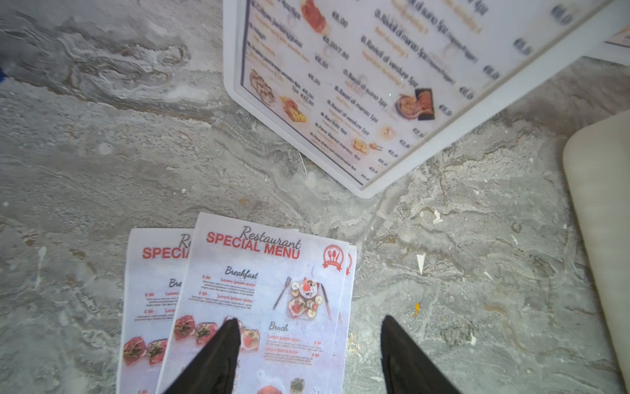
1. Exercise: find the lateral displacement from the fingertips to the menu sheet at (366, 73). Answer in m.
Probably 0.032m to the right.
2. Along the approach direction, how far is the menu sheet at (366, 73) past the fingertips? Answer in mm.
Close to 81mm.
